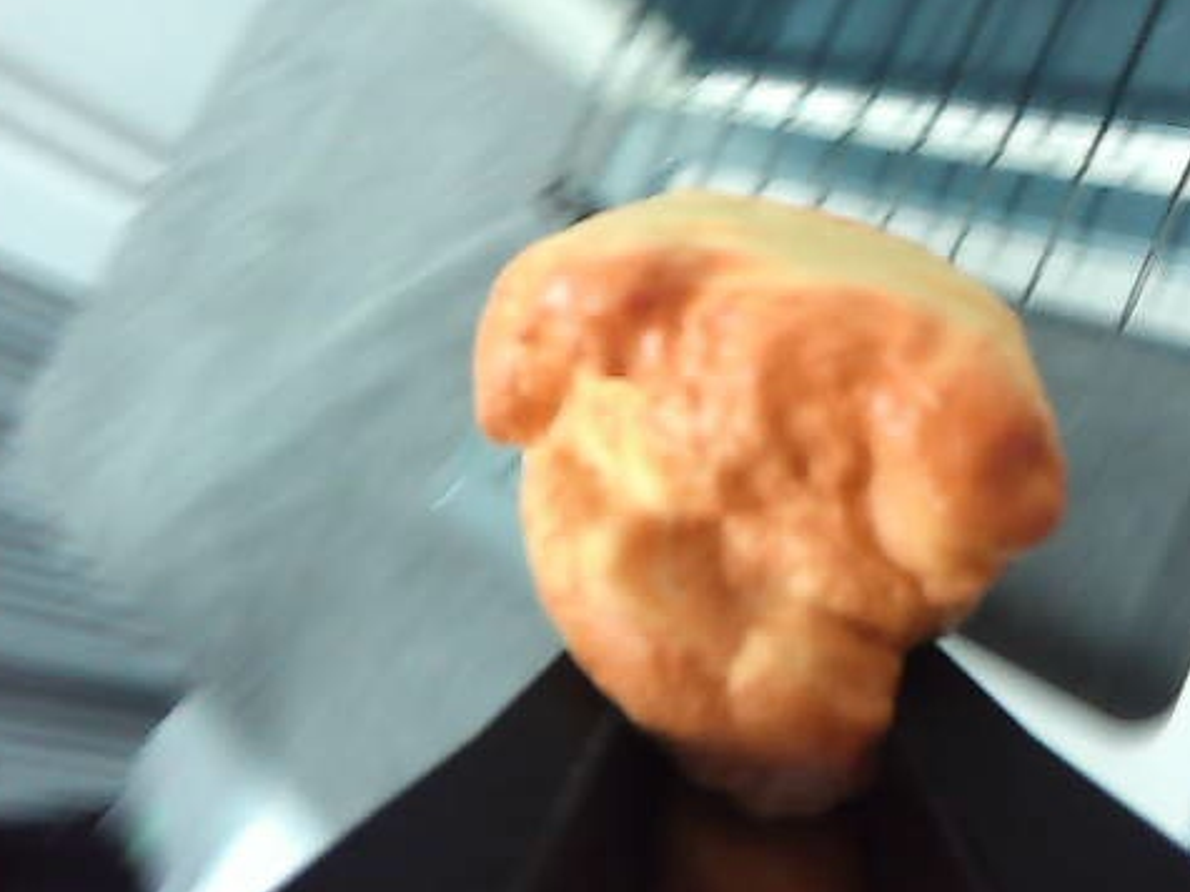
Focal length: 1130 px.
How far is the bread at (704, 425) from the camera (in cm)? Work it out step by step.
Physical span ≈ 4.4 cm
Opposite edges: (507, 271), (955, 621)
Span in the image = √((955 - 507)² + (621 - 271)²) = 569 px
Depth = focal length × physical span / span in the image = 1130 × 4.4 / 569 = 8.7 cm
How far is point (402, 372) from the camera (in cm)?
52.1
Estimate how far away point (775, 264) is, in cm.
9.1
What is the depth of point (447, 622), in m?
0.436
